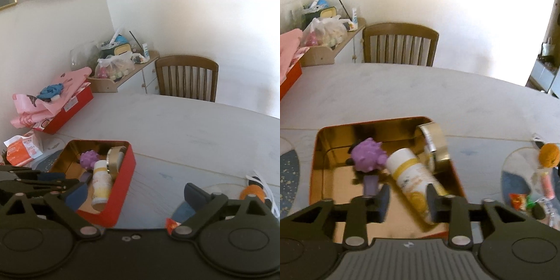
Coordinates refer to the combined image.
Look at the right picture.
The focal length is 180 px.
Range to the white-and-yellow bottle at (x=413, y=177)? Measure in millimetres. Its depth is about 225 mm.
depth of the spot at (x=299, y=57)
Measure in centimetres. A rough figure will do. It's 33 cm away.
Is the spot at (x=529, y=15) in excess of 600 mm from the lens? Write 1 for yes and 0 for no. 1
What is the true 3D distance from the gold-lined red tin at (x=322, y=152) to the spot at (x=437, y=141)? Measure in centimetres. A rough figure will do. Around 18 cm.
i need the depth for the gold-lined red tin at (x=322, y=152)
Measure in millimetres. 257 mm from the camera.
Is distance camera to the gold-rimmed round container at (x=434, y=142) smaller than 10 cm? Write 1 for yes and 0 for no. 0
